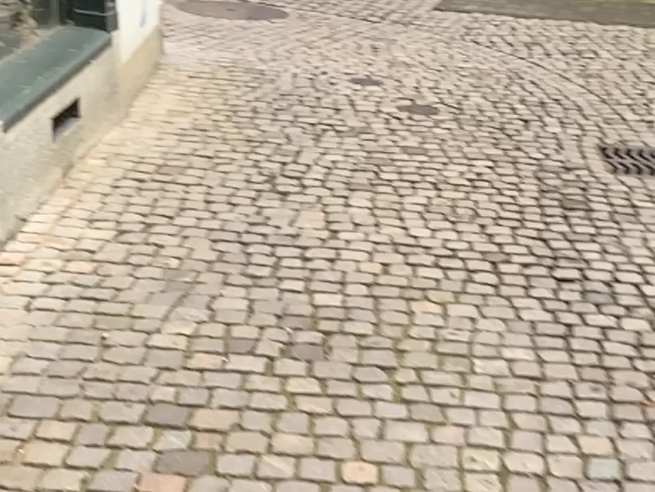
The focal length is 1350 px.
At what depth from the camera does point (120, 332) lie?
3801 mm

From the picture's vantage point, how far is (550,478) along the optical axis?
3142 mm

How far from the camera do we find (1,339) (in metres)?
3.70

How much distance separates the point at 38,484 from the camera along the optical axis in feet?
9.77

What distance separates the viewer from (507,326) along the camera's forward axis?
4050mm

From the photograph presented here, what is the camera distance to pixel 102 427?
325 cm

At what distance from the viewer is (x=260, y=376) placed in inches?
141
